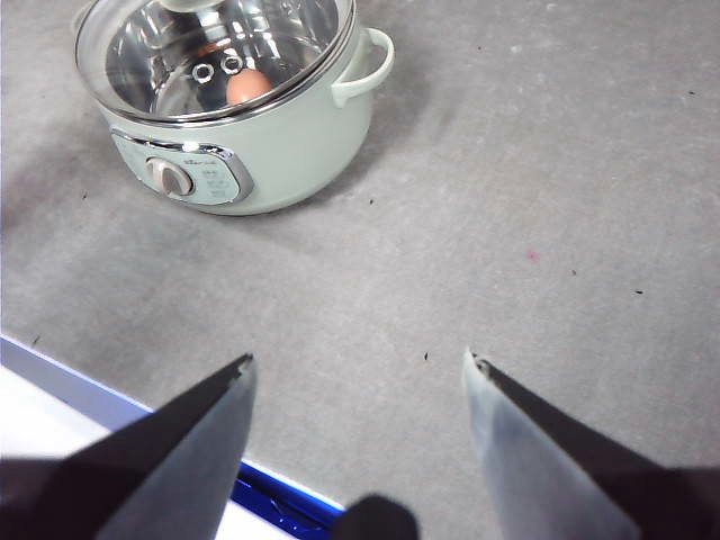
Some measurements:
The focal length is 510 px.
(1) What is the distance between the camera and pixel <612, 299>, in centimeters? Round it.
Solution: It's roughly 42 cm from the lens.
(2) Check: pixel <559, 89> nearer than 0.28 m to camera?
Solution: No
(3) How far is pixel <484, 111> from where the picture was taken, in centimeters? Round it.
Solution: About 53 cm from the camera.
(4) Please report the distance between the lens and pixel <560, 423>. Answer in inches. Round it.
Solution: Maybe 4 in.
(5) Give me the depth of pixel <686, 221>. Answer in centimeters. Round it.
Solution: Around 44 cm.
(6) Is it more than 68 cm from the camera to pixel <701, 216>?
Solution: No
